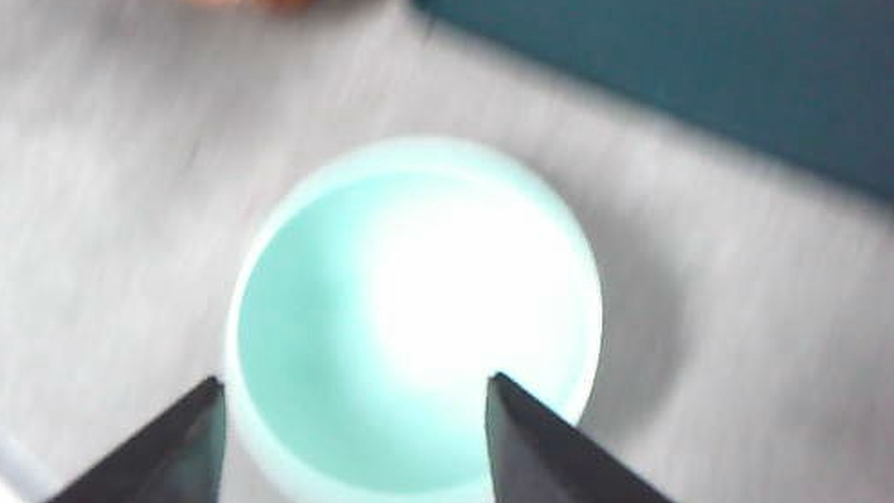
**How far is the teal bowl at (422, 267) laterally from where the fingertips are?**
It's 2.7 centimeters to the right.

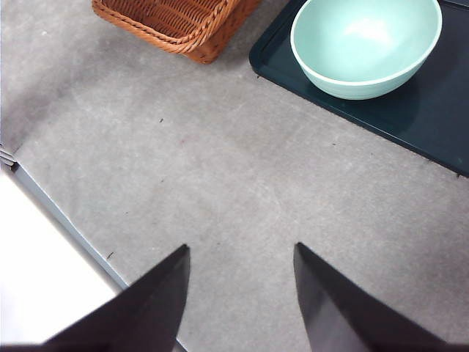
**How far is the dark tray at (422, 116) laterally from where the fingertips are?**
It's 16.1 centimeters to the right.

